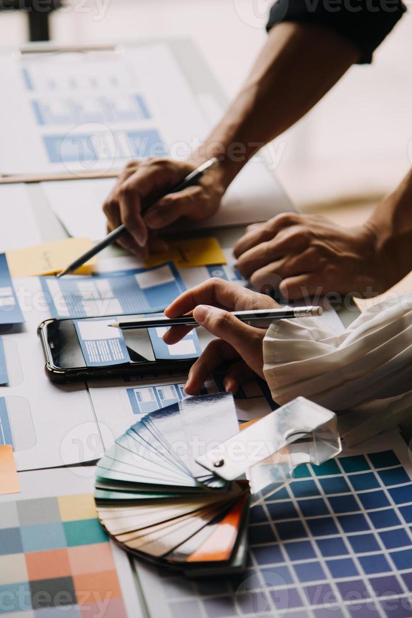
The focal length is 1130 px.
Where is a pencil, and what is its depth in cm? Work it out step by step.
Pixel: (240, 315)
Edge pixels: (108, 325), (322, 311)
Apparent size = sqrt((322 - 108)^2 + (325 - 311)^2) = 214 px
Real size: about 17.2 cm
Distance from the camera = focal length * real size / apparent size = 1130 * 17.2 / 214 = 90.8 cm
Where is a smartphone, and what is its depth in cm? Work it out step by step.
Pixel: (77, 366)
Edge pixels: (42, 346), (192, 364)
Apparent size = sqrt((192 - 42)^2 + (364 - 346)^2) = 151 px
Real size: about 12.2 cm
Distance from the camera = focal length * real size / apparent size = 1130 * 12.2 / 151 = 91.3 cm
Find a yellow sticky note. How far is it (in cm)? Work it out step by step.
Pixel: (49, 258)
Edge pixels: (8, 264), (96, 257)
Apparent size = sqrt((96 - 8)^2 + (264 - 257)^2) = 88 px
Real size: about 8.1 cm
Distance from the camera = focal length * real size / apparent size = 1130 * 8.1 / 88 = 104.0 cm
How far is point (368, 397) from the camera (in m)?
0.882
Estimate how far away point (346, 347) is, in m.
0.878
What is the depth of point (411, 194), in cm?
109.3
